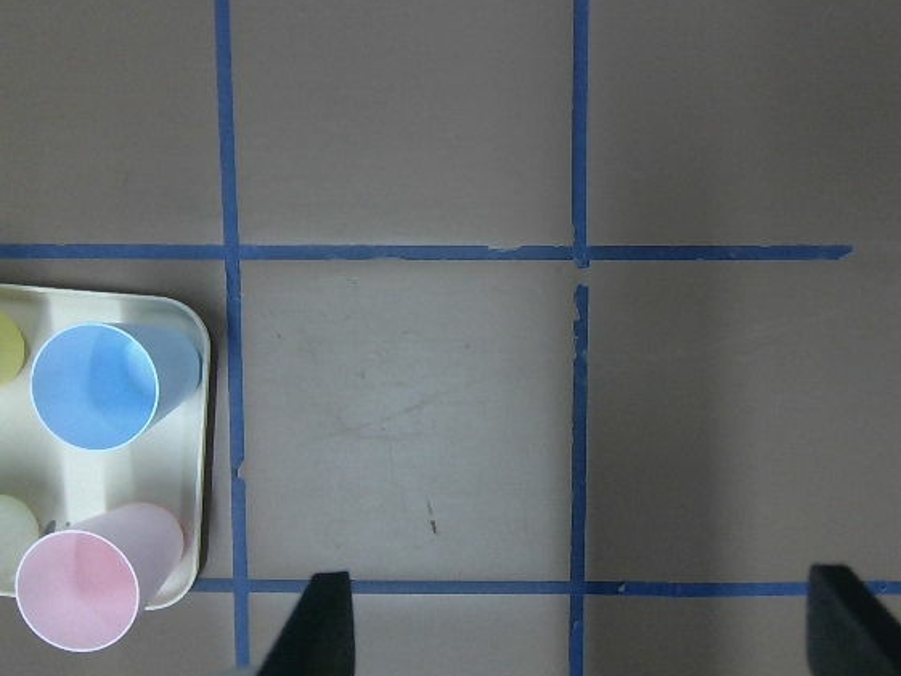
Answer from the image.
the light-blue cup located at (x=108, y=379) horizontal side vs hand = left
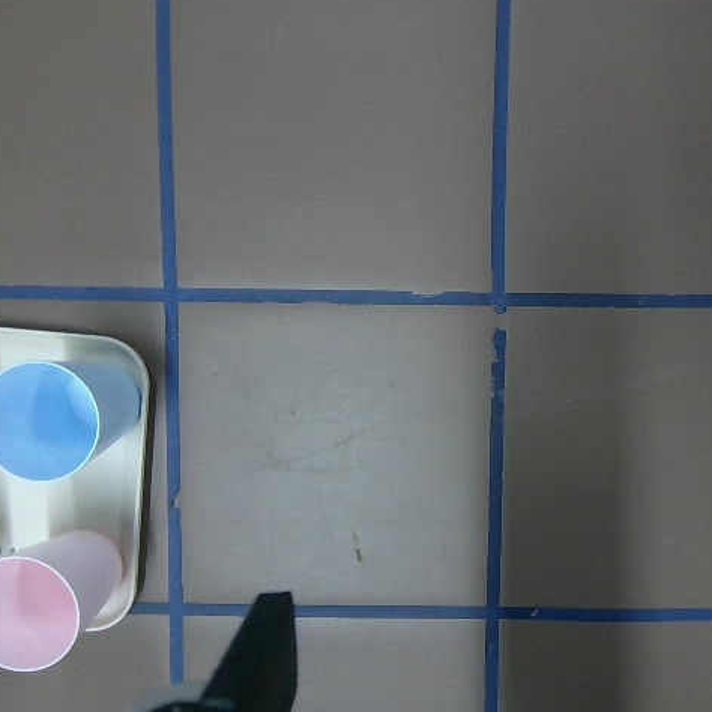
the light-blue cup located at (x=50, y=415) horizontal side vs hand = left
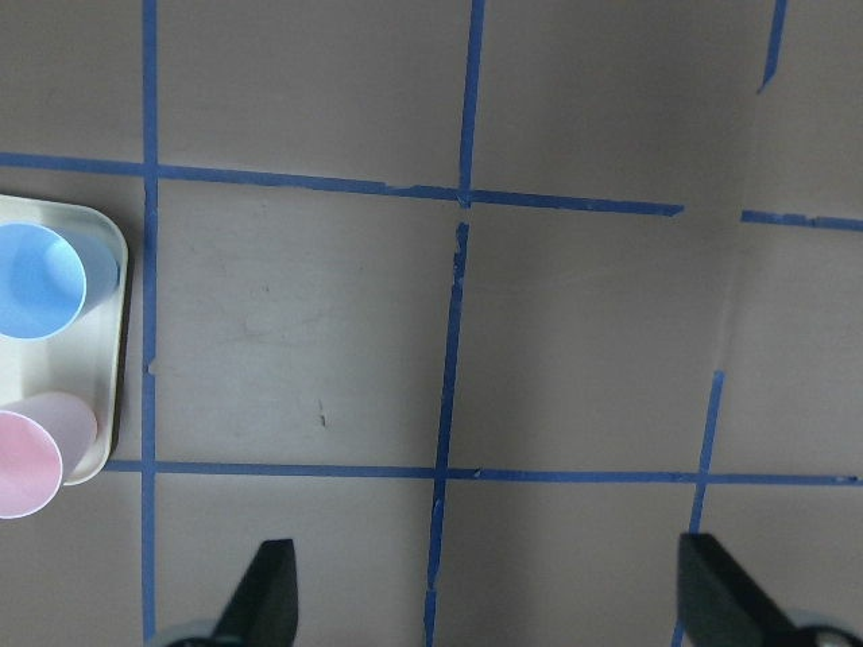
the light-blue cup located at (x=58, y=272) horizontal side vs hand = left
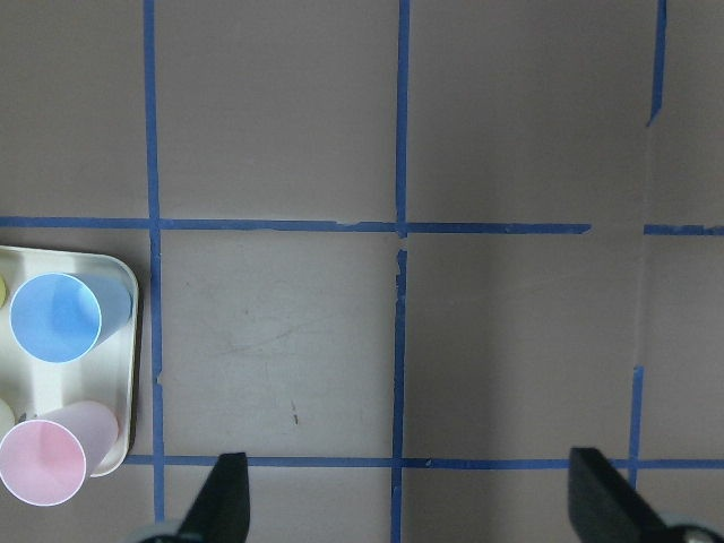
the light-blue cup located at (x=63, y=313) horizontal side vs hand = left
